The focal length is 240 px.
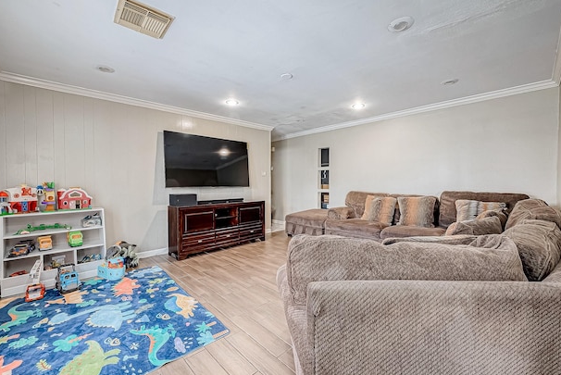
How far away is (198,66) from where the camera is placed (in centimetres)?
257

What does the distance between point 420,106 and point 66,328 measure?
16.9ft

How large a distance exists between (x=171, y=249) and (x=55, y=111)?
2353 mm

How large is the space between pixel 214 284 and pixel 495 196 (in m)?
3.84

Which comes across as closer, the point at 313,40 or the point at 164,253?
the point at 313,40

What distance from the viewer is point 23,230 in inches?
108

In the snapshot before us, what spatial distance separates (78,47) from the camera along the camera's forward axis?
2201 mm

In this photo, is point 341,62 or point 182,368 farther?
point 341,62

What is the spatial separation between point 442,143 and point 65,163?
5.43m

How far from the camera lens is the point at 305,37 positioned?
6.82ft

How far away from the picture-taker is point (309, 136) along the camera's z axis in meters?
5.84

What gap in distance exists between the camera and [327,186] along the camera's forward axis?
5597 mm

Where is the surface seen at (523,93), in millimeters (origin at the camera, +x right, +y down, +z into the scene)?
(3198, -1241, 3291)

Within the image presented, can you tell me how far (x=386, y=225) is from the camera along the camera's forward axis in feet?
12.8

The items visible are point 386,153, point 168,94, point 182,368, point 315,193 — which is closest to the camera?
point 182,368

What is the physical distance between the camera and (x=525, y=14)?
1.83 metres

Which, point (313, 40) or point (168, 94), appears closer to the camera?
point (313, 40)

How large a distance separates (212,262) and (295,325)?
280 cm

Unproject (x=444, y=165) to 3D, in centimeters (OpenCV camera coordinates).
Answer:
(262, -35, 396)

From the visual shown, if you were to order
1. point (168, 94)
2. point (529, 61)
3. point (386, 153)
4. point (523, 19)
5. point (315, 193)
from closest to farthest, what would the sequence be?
point (523, 19) < point (529, 61) < point (168, 94) < point (386, 153) < point (315, 193)

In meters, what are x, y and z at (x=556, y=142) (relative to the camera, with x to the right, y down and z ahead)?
(3.43, -0.56, 3.10)

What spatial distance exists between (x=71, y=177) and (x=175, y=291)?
6.82 ft

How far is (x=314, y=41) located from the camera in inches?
84.2
